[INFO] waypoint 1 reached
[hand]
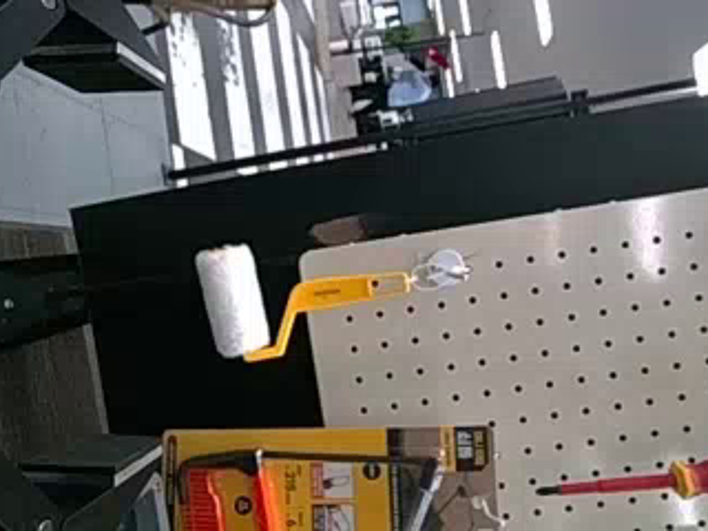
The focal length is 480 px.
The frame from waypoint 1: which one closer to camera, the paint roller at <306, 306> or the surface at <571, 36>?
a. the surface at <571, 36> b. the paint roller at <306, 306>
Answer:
b
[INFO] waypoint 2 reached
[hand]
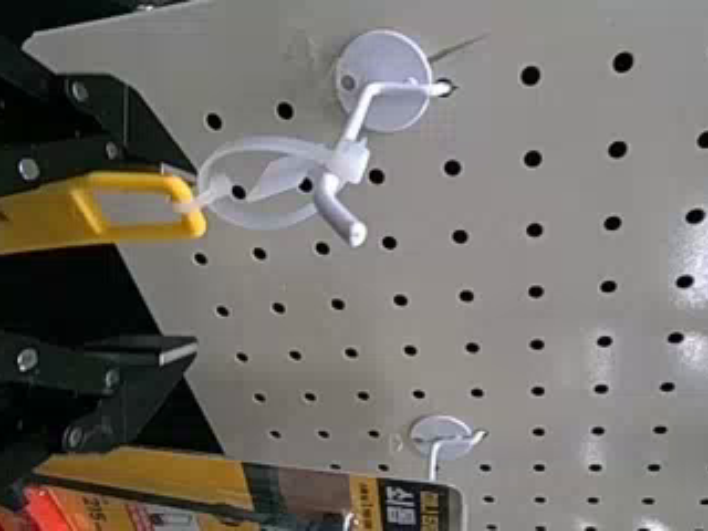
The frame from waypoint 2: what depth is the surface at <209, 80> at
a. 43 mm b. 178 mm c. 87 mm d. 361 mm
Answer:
b
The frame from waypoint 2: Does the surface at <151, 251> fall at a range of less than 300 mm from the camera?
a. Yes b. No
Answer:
a
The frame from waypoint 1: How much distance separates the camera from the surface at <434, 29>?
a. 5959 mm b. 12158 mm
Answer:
a
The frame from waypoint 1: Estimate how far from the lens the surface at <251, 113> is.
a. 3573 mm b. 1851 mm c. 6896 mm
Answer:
a
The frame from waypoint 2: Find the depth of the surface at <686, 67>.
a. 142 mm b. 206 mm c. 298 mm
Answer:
a
